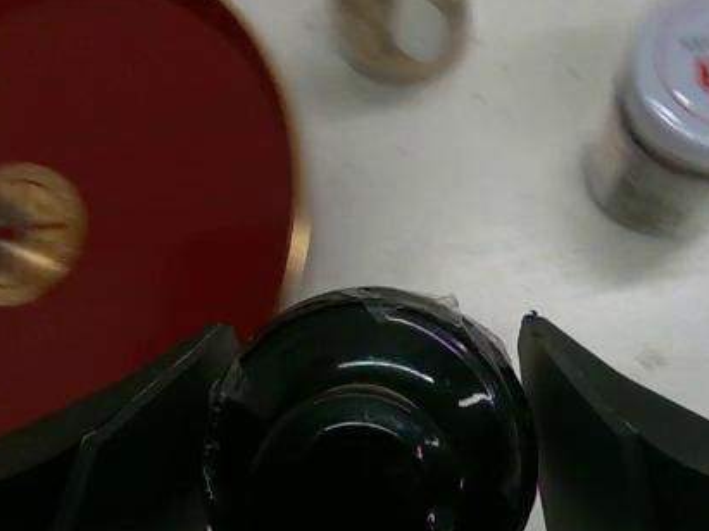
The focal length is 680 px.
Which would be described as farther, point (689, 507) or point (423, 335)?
point (423, 335)

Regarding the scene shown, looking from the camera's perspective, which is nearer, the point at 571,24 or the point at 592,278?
the point at 592,278

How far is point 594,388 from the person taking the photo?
9.8 centimetres

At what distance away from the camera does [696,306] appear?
0.896ft

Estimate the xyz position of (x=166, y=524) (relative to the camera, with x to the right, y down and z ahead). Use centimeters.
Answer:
(-2.9, 4.0, 10.7)

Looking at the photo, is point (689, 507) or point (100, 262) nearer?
point (689, 507)

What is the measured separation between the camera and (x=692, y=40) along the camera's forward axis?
0.662ft

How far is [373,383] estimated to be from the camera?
0.110 m

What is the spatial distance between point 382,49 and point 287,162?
66 millimetres

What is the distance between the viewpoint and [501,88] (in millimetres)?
311

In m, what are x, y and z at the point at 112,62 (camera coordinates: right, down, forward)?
(-0.122, -0.103, 0.348)

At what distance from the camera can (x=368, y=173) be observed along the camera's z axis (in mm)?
313

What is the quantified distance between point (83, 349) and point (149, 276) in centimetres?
4.3

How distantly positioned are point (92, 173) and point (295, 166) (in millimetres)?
110

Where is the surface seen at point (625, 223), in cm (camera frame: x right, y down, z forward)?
(11.5, -1.8, 28.1)

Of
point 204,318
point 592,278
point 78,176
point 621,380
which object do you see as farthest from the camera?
point 78,176

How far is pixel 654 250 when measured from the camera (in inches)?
11.08

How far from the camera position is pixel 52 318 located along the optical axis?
0.320m

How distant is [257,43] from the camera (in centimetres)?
30.9

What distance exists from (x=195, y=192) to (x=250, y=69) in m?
0.065

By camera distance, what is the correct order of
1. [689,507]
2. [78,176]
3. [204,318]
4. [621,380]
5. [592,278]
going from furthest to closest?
1. [78,176]
2. [204,318]
3. [592,278]
4. [621,380]
5. [689,507]

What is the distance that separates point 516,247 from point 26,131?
0.814 ft

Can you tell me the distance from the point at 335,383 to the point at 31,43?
328mm
